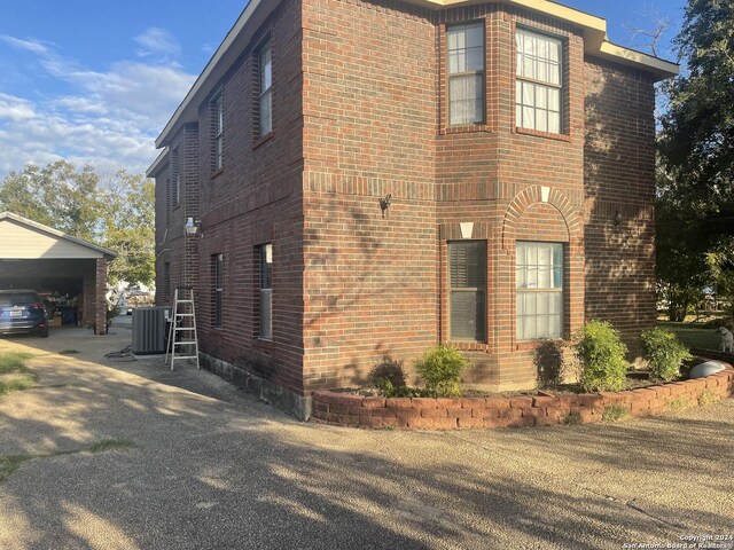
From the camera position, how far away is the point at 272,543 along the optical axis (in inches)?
142

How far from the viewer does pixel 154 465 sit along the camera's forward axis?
521cm

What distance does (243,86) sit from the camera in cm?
923

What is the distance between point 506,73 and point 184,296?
892cm

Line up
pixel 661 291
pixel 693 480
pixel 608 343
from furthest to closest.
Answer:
pixel 661 291
pixel 608 343
pixel 693 480

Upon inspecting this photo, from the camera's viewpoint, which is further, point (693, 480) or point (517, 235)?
point (517, 235)

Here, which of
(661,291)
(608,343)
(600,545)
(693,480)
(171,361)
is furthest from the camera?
(661,291)

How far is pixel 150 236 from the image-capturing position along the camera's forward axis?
39406 millimetres

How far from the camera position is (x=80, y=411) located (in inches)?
292

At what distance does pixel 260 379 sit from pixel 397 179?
3651 mm

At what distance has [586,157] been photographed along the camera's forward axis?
30.4 feet

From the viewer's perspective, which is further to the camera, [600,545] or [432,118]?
[432,118]

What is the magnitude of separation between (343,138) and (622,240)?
544 cm

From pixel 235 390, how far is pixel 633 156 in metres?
8.11

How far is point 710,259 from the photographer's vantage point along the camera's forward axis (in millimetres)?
9258

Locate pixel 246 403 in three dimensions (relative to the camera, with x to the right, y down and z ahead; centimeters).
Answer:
(-178, 189, 790)

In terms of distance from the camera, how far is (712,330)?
1831 centimetres

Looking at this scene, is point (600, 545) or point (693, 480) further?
point (693, 480)

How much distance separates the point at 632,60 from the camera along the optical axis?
933 cm

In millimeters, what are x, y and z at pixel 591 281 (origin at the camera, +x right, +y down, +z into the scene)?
(3771, 106, 9047)

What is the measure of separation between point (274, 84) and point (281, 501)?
19.2 ft

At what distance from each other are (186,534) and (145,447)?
2334 millimetres

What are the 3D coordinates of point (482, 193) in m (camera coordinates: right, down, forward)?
(1.61, -1.15, 7.52)
